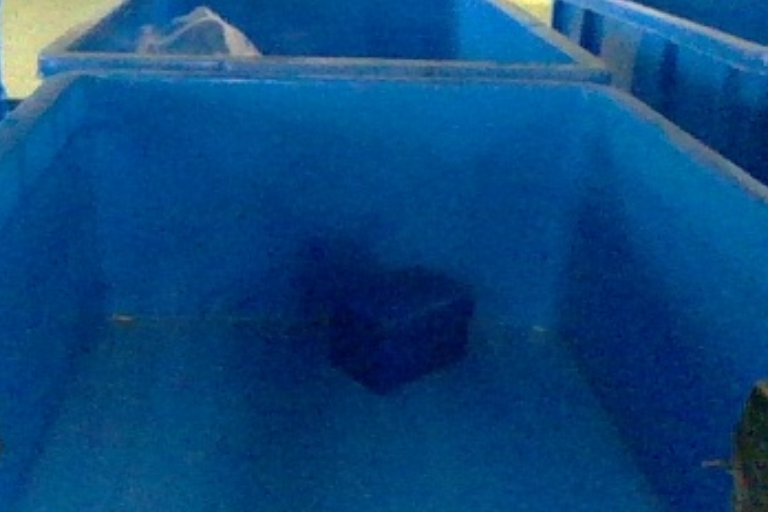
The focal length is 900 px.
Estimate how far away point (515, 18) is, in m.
0.716
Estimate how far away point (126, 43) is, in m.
0.724
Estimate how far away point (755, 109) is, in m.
0.543
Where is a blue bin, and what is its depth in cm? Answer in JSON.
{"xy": [420, 25], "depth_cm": 95.2}
